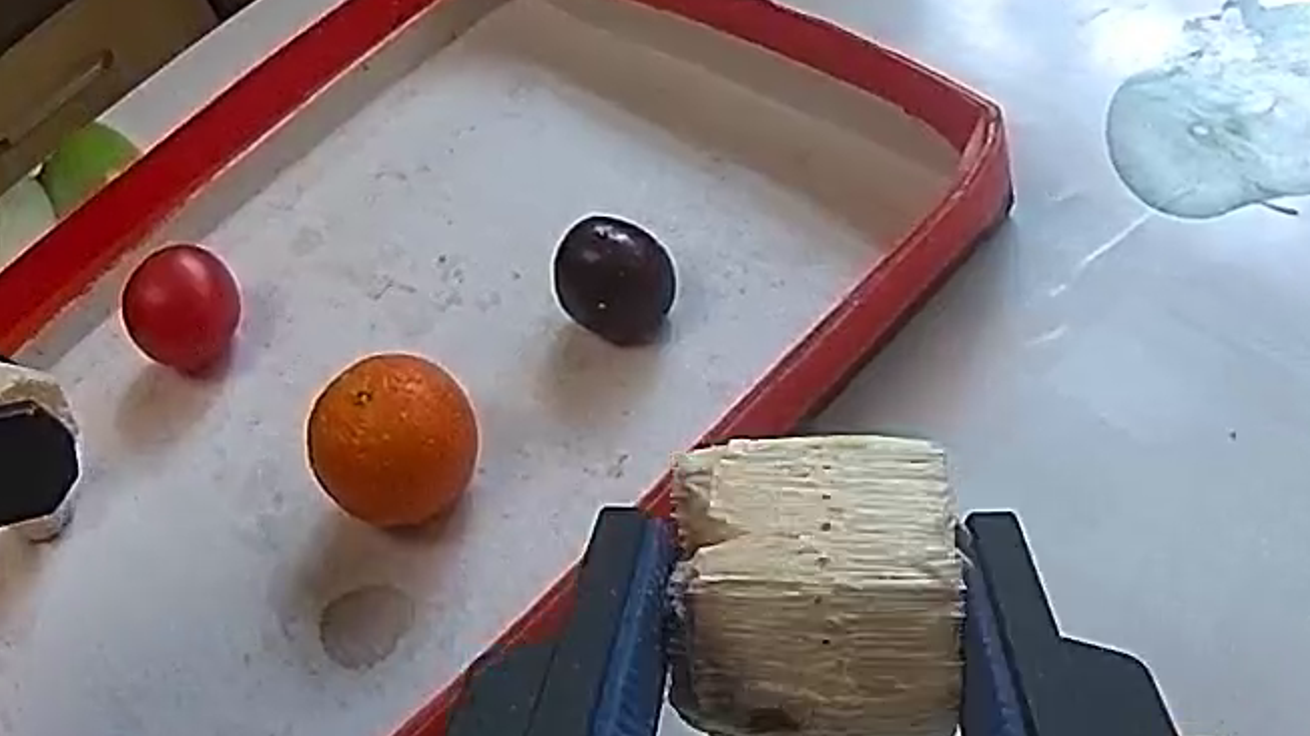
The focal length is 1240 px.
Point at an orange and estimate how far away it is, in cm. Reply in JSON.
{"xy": [392, 426], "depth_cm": 23.5}
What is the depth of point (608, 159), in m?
0.320
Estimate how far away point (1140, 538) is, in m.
0.219
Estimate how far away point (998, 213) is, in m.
0.275
